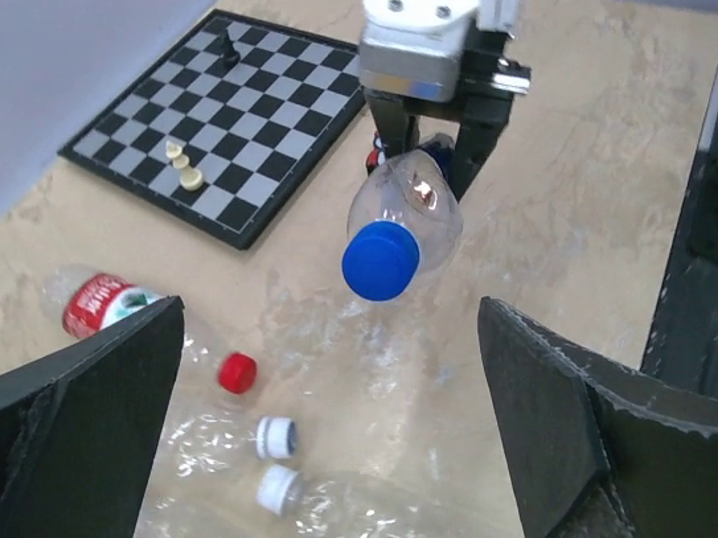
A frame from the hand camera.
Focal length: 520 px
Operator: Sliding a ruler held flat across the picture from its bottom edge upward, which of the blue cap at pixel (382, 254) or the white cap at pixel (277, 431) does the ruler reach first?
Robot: the white cap
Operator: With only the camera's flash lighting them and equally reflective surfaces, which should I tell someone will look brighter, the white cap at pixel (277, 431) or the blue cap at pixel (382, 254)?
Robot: the blue cap
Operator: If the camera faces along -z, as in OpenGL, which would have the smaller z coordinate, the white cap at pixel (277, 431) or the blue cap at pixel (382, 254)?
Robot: the white cap
